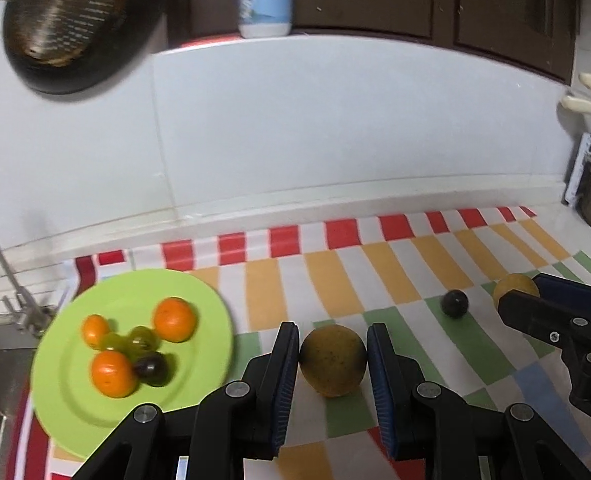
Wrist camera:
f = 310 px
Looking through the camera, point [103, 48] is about 0.22m away.
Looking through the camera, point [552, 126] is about 0.39m away.
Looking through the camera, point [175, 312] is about 0.25m away.
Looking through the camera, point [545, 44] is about 0.36m away.
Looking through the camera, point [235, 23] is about 0.31m away.
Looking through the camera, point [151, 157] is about 0.32m away.
